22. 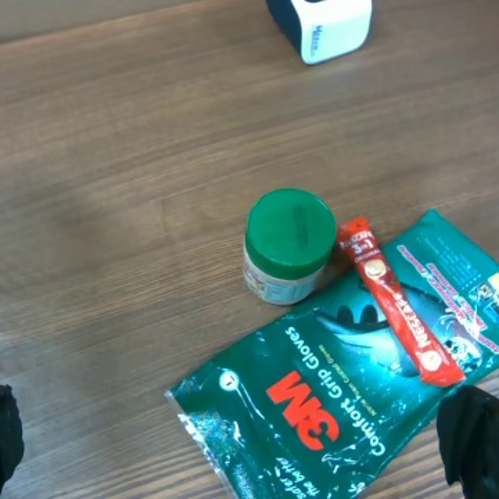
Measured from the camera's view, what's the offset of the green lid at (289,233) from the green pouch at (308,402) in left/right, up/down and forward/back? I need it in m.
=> left: 0.016 meters, then up: 0.126 meters, then back: 0.011 meters
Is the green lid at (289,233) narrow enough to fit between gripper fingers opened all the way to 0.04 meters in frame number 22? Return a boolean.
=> false
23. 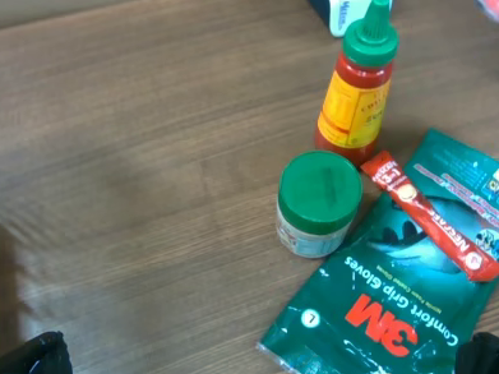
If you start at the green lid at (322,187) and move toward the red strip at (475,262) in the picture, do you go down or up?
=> down
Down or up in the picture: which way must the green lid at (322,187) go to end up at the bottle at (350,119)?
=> up
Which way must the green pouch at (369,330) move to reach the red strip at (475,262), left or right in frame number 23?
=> right
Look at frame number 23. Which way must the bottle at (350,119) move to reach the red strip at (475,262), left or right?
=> right
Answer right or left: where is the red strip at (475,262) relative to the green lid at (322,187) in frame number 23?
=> right
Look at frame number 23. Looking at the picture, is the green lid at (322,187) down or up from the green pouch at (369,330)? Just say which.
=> up
